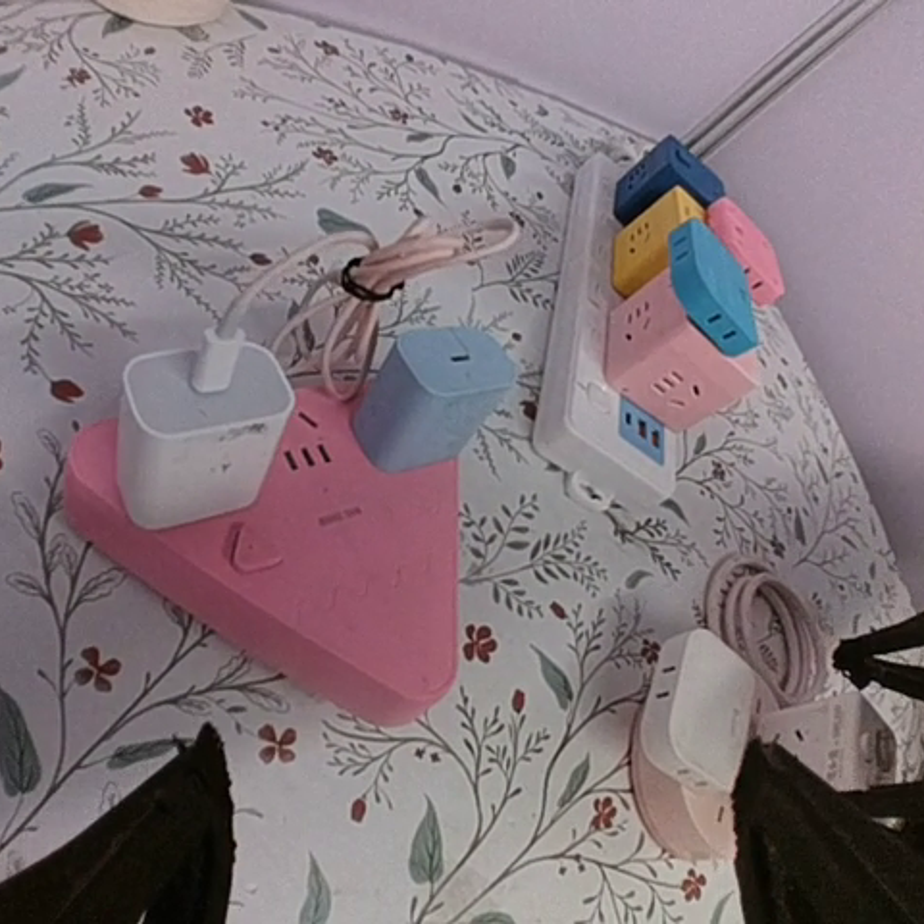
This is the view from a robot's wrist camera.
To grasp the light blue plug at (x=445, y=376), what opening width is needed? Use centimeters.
5.6 cm
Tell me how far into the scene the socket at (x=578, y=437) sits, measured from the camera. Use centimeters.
30.4 cm
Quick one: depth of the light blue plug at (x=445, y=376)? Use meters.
0.199 m
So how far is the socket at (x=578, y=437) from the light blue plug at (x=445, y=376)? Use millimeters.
120 mm
